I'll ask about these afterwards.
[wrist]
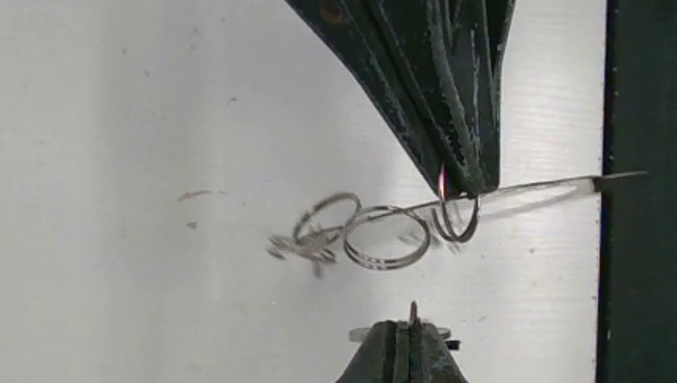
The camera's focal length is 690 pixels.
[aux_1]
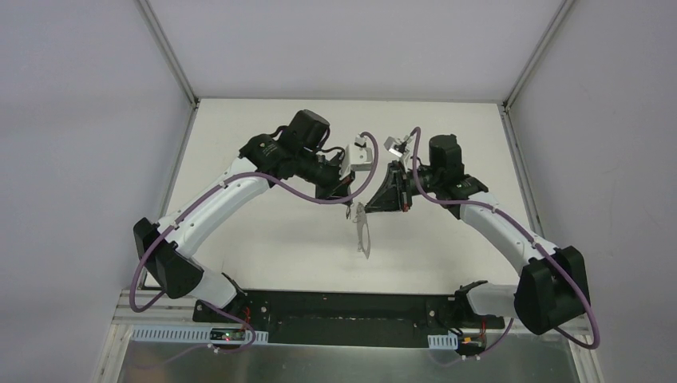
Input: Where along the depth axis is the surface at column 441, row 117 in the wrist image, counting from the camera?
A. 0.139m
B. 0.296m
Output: A. 0.139m
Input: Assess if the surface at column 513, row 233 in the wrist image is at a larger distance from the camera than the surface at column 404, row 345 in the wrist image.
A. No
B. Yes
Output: B. Yes
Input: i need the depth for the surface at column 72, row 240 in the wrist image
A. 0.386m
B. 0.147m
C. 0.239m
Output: A. 0.386m
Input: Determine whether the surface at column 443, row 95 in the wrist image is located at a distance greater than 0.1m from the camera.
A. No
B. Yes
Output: B. Yes
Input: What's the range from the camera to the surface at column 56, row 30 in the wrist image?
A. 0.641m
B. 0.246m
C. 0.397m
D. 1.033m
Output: C. 0.397m
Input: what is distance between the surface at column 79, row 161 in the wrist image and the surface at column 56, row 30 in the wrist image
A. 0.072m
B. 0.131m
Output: A. 0.072m
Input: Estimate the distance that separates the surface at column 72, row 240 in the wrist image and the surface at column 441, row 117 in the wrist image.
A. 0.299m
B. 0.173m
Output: A. 0.299m
